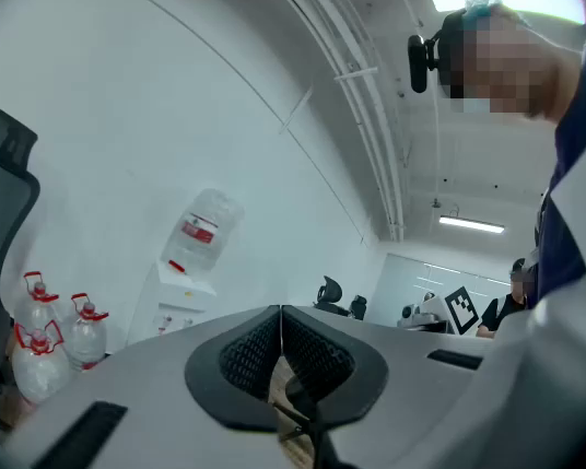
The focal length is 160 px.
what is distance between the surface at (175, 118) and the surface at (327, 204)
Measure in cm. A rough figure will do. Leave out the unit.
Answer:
167
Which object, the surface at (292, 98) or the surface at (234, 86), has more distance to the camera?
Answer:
surface at (292, 98)
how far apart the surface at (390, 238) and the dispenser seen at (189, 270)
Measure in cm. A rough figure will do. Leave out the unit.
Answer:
424
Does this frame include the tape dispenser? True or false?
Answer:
False
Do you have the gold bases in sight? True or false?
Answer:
False
